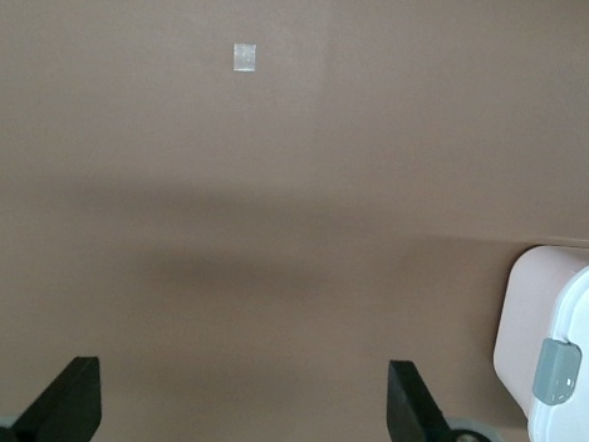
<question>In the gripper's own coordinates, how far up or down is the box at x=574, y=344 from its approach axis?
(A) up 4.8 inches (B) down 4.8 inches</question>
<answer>B</answer>
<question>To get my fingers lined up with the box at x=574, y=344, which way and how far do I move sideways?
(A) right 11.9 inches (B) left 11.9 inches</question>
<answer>A</answer>
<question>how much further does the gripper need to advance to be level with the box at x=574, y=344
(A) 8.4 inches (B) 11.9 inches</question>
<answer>B</answer>
